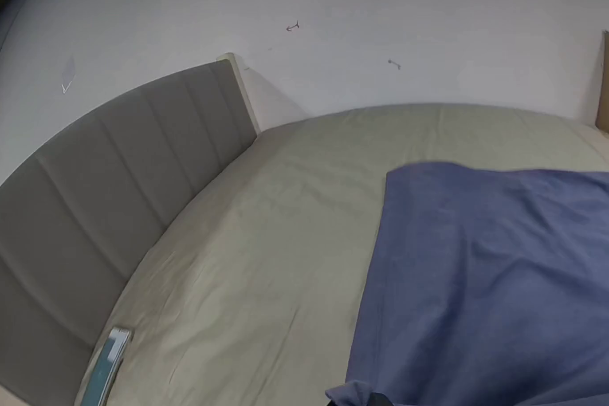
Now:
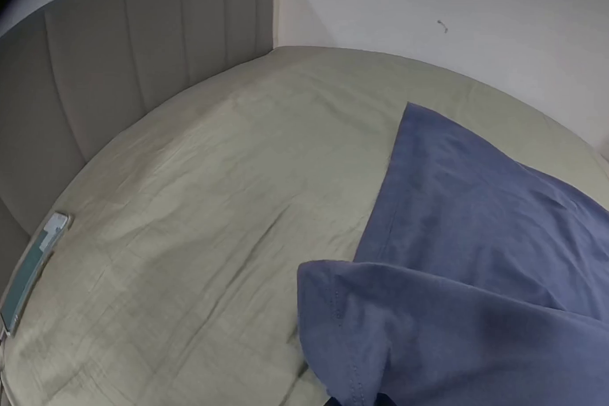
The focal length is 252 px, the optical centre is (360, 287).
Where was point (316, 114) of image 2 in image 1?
[307, 205]
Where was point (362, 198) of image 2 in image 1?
[356, 275]
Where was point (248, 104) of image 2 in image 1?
[250, 208]
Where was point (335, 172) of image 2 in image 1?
[331, 259]
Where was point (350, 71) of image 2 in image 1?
[327, 145]
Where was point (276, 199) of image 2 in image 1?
[292, 294]
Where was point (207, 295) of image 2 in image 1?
[258, 378]
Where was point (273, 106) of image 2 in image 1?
[271, 206]
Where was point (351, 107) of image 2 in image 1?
[334, 187]
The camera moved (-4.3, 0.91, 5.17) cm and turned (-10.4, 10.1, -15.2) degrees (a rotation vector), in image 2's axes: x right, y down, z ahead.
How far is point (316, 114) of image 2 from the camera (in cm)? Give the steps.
Same point in image 1: (307, 205)
Lens distortion: too large to triangulate
Depth: about 28.4 cm
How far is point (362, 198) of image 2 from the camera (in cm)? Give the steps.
Same point in image 1: (356, 275)
Lens distortion: small
Corrected for the turn = (356, 275) rotated by (10.4, -10.1, 15.2) degrees = (320, 221)
Shift in x = 320 - 362 = -42 px
Pixels from centre = 320 - 360 = -40 px
Depth = (focal length * move right - pixels from centre * move ahead) / shift = (252 * (-4.3) - (-40) * 5.17) / (-42) = (-1083.6 - (-206.8)) / (-42) = -876.8 / (-42) = 20.9 cm
